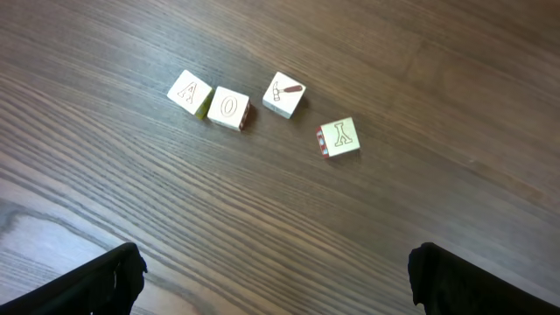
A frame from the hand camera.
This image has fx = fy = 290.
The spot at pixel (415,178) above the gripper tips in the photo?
yes
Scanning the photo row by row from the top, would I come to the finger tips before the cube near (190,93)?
no
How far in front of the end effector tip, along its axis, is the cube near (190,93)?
182 millimeters
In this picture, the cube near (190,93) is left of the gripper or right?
left
